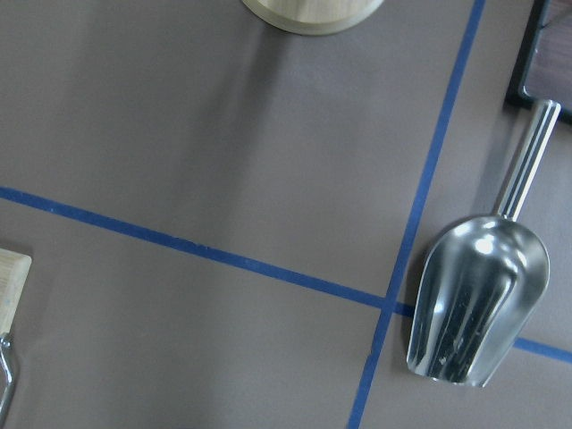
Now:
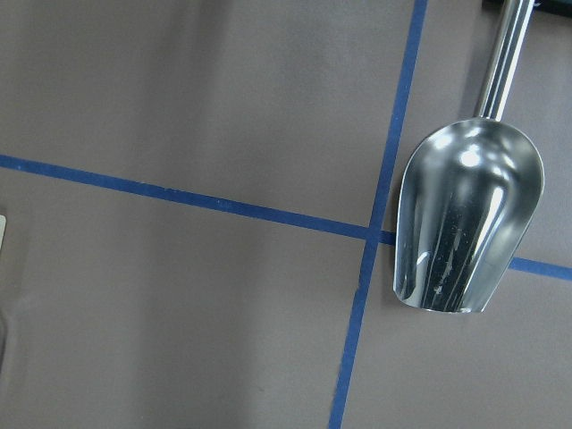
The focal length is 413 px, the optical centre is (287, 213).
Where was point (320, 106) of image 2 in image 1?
[350, 181]
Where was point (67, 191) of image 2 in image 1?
[98, 238]
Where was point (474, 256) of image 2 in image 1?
[480, 334]
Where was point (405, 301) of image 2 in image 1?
[414, 369]
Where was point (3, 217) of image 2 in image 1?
[29, 258]
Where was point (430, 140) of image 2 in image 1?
[452, 229]
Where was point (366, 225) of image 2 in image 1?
[383, 296]
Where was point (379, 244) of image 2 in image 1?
[393, 314]
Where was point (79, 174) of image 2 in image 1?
[113, 222]
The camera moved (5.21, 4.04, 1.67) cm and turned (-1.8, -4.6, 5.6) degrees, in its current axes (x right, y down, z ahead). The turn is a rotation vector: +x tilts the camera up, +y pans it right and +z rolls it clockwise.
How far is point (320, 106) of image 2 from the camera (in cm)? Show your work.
Match in image 1: (350, 181)
Lens distortion: small
Corrected for the turn = (350, 181) rotated by (1.8, 4.6, -5.6) degrees = (380, 160)
Parallax in x = 380 - 320 = 60 px
Pixels from centre = 380 - 287 = 93 px
Depth = (focal length × move right - pixels from centre × move ahead) / parallax = (413 × 5.21 - 93 × 1.67) / 60 = (2151.73 - 155.31) / 60 = 1996.42 / 60 = 33.3 cm
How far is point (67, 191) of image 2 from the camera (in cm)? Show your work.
Match in image 1: (98, 238)
Lens distortion: small
Corrected for the turn = (98, 238) rotated by (1.8, 4.6, -5.6) degrees = (140, 241)
Parallax in x = 140 - 67 = 73 px
Pixels from centre = 140 - 287 = -147 px
Depth = (focal length × move right - pixels from centre × move ahead) / parallax = (413 × 5.21 - (-147) × 1.67) / 73 = (2151.73 - (-245.49)) / 73 = 2397.22 / 73 = 32.8 cm
